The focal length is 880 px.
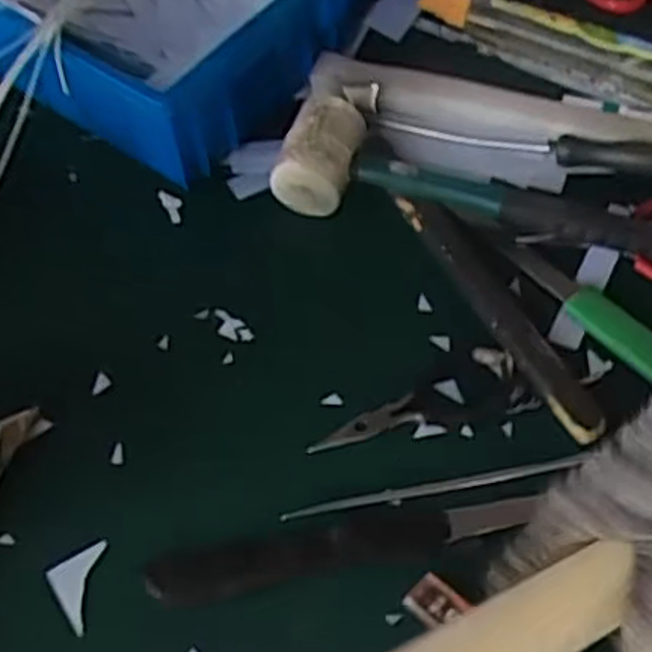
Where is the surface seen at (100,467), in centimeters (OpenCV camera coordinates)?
(-12.4, 8.0, 50.2)

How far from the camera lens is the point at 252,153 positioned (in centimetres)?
63.4

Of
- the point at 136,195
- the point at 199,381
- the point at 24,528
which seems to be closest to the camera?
the point at 24,528

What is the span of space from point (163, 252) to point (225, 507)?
0.191 metres

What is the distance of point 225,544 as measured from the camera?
464 mm

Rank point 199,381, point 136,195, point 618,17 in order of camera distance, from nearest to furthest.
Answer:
point 199,381, point 136,195, point 618,17

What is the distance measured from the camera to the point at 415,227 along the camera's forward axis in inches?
22.74

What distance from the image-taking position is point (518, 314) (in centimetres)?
54.5

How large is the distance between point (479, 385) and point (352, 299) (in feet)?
0.328

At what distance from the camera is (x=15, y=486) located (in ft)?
1.623

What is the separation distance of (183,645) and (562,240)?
0.336 metres

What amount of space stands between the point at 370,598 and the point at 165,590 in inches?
4.13

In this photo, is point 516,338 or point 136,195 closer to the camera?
point 516,338

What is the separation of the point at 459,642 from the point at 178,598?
20.7 centimetres

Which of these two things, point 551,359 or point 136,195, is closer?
point 551,359

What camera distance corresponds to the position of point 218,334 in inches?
21.75

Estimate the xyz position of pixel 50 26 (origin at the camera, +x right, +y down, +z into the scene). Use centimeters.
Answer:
(-16.4, -17.7, 58.4)

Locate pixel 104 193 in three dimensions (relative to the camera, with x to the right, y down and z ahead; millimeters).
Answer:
(-144, -84, 623)

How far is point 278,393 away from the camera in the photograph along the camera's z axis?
20.54 inches

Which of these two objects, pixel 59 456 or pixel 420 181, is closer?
pixel 59 456

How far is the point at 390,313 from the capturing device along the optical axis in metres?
0.556

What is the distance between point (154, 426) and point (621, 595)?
0.302 metres

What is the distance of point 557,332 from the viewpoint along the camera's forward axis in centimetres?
54.0
